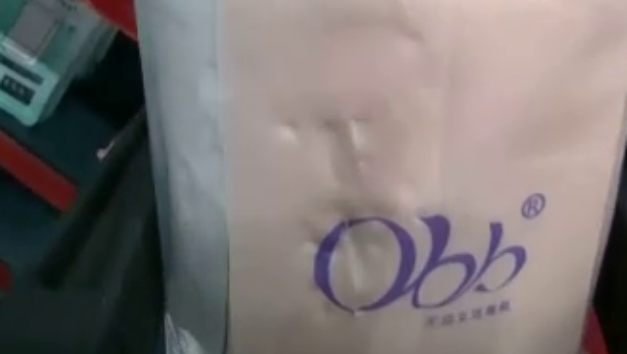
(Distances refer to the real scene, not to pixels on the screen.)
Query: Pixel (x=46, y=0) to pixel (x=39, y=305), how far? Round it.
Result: It comes to 32 inches.
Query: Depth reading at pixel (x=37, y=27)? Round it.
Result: The camera is 31 inches from pixel (x=37, y=27).
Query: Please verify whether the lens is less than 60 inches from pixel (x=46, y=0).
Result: yes
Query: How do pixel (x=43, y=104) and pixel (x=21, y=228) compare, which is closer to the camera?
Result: Pixel (x=43, y=104), I think.
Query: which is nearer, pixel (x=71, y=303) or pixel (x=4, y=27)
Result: The closer one is pixel (x=71, y=303).
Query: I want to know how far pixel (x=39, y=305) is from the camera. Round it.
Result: Roughly 3 inches.
